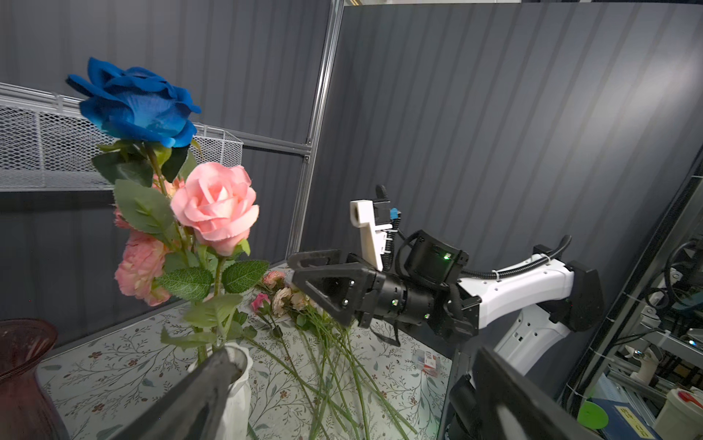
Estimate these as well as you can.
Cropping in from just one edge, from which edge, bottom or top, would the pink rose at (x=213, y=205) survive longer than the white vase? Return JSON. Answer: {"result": "bottom"}
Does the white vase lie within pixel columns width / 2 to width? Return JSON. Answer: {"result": "no"}
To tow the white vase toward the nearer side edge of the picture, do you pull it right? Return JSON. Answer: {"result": "no"}
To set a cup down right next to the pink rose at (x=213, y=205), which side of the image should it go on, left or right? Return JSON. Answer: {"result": "left"}
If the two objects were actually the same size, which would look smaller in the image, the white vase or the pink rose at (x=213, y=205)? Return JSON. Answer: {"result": "the white vase"}
